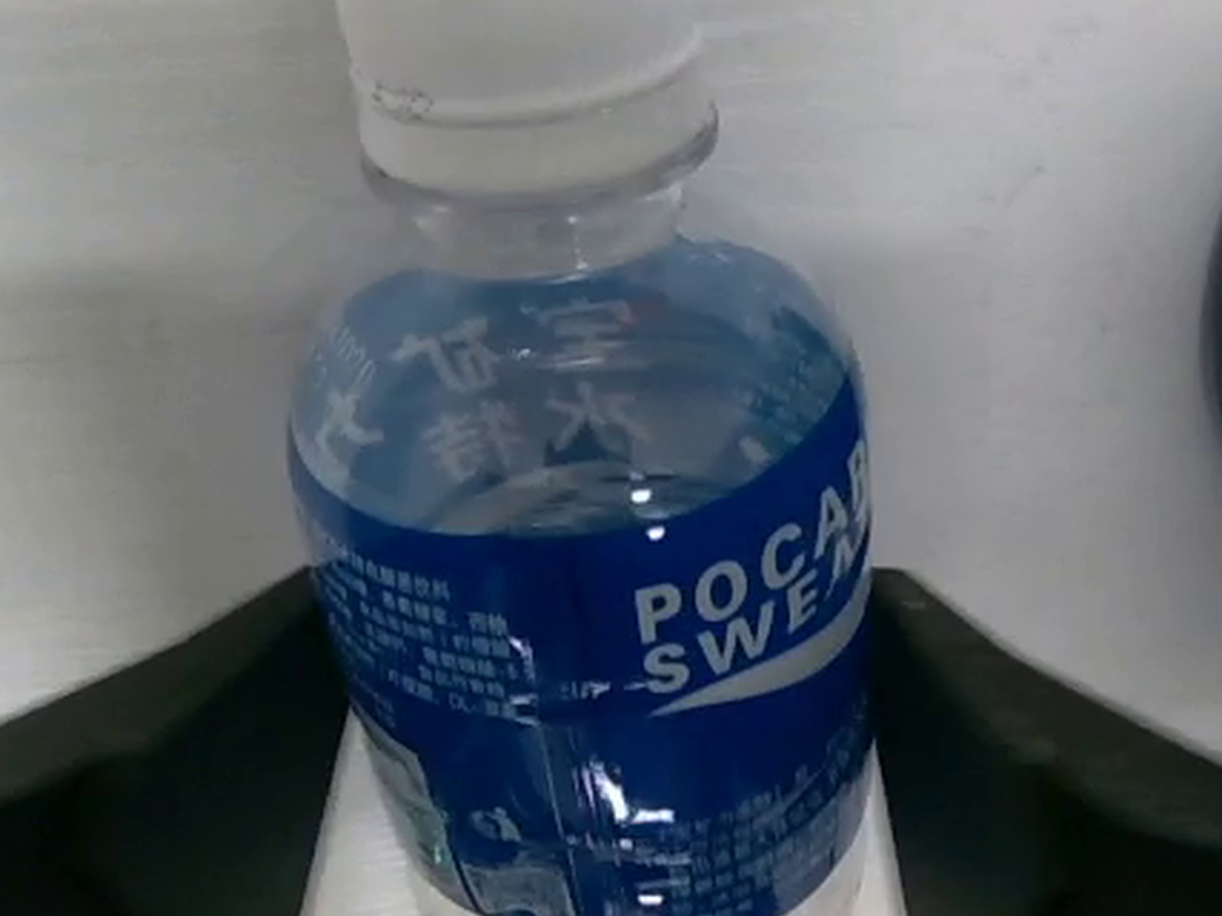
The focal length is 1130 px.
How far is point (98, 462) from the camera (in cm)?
14.8
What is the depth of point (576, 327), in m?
0.113
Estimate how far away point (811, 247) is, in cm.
14.9
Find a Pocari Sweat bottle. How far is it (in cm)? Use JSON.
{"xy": [588, 628], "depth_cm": 10.6}
